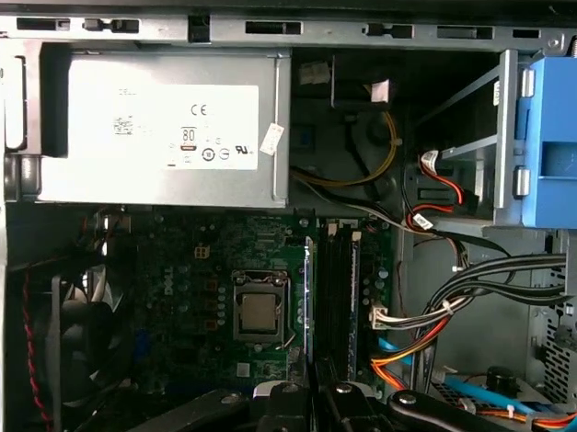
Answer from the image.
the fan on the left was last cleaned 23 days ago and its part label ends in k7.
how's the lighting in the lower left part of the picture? pretty dark and shadowy
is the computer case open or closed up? it's open, with the parts inside showing.
Work out which of pixel (207, 79) and pixel (403, 244) is closer to the camera. Tell me briefly. Should be pixel (207, 79).
please estimate depth for the power supply at (160, 130)
Tell me briefly. I'd say 18.7 centimeters.
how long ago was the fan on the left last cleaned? 23 days ago
Depth estimate for the processor socket at (259, 312), please. Tell me briefly. Its depth is about 32.6 centimeters.
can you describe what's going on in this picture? it's a view into a desktop computer, with a silver power supply at the upper left and a green motherboard below it. bundles of cables run down the right side near a blue plastic piece. a dark gripper reaches in from the bottom, by the memory slots.
